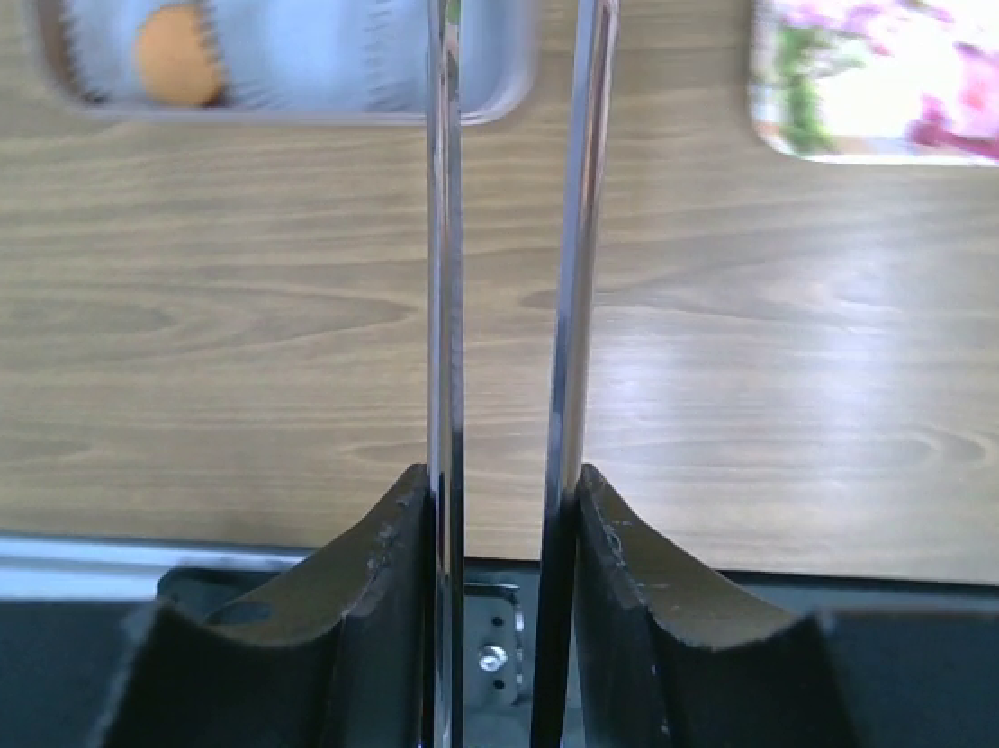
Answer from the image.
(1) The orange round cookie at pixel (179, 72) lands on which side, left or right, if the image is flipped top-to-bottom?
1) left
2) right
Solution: 1
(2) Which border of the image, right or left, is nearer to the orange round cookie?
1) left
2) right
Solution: 1
